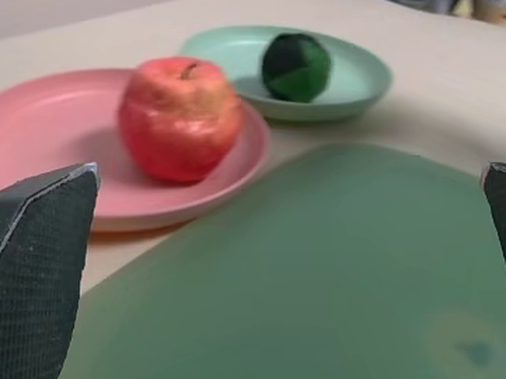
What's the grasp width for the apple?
7.4 cm
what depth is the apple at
31.8 cm
